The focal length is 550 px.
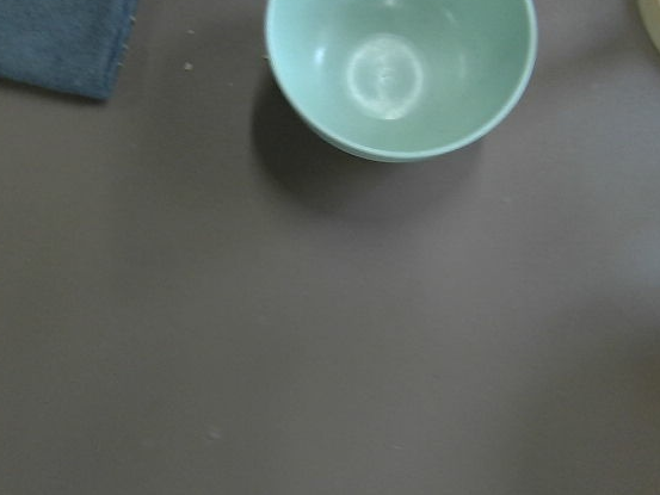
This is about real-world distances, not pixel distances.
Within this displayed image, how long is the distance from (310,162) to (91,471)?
8.18 inches

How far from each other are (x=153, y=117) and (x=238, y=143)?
0.051 m

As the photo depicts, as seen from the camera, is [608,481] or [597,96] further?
[597,96]

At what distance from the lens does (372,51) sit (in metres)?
0.327

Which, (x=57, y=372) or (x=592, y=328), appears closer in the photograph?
(x=57, y=372)

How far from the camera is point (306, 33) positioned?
0.310m

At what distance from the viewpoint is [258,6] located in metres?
0.335

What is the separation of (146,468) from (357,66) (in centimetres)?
25.5

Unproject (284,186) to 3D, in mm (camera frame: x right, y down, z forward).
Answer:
(-26, -35, 320)

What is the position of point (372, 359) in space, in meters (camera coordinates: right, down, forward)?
(0.024, 0.063, 0.310)

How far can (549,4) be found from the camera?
34.4cm

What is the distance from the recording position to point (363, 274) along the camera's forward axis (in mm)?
316

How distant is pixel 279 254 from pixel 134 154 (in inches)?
3.99

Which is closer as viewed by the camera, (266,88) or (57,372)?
(57,372)

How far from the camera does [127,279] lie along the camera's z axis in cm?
30.8

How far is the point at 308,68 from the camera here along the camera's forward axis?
314 millimetres

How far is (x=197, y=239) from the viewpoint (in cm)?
31.3

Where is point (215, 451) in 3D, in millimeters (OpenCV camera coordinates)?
(-62, 111, 298)

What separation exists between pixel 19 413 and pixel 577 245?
32.6 cm

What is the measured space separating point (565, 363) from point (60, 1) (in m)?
0.359

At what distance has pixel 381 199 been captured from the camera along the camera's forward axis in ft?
1.058
